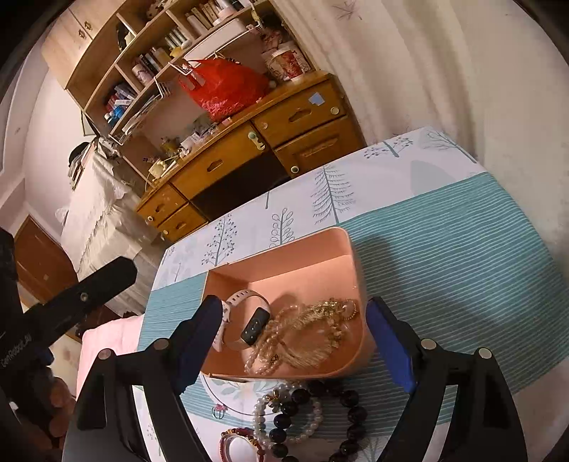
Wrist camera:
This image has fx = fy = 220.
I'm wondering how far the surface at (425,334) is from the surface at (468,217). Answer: The vector from the surface at (468,217) to the surface at (425,334) has a length of 0.128 m.
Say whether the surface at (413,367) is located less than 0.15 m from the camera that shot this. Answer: yes
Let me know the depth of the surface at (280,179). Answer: In camera coordinates, the surface at (280,179) has a depth of 1.104 m.
